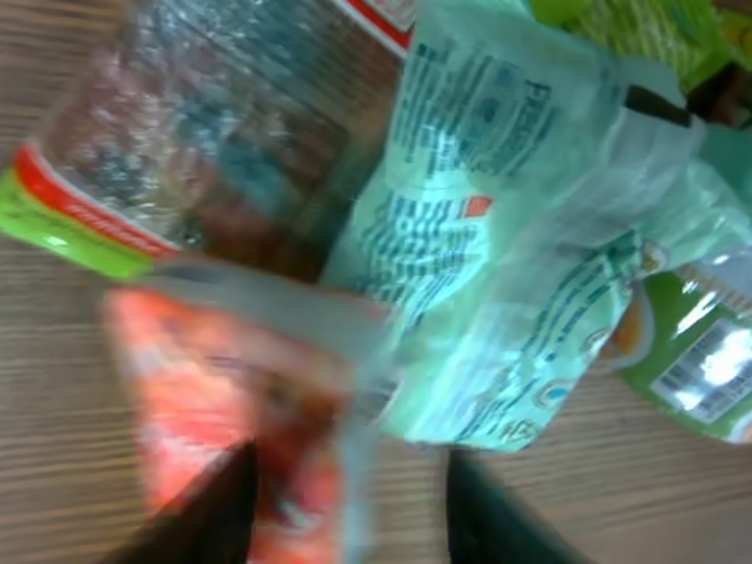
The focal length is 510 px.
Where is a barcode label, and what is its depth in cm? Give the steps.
Location: (732, 361)
Opposite edges: (693, 345), (745, 397)
Size in the image = √((745 - 693)² + (397 - 345)²) = 74 px
True size ≈ 2.2 cm
Depth = focal length × true size / size in the image = 510 × 2.2 / 74 = 15.2 cm
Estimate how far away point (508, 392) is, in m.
0.124
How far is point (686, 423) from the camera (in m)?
0.168
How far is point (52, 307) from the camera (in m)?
0.151
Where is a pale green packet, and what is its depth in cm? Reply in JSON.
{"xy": [530, 257], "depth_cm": 10.4}
